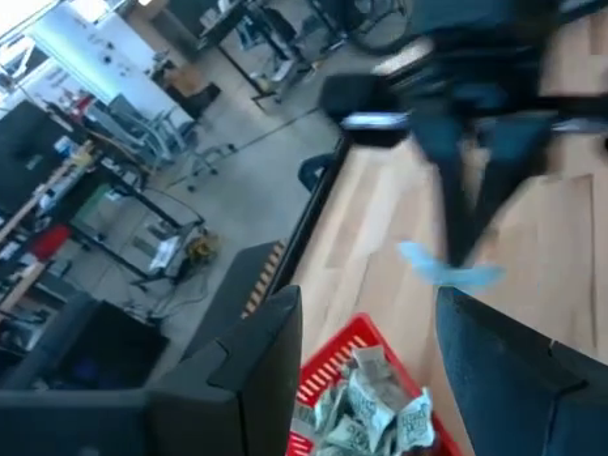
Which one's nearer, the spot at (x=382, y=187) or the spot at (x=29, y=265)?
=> spot at (x=382, y=187)
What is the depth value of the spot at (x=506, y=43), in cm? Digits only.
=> 18.7
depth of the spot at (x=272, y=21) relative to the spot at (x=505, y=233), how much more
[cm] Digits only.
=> 373.9
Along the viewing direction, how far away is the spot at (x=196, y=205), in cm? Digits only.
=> 402.8
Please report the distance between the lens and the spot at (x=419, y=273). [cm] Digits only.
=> 41.1
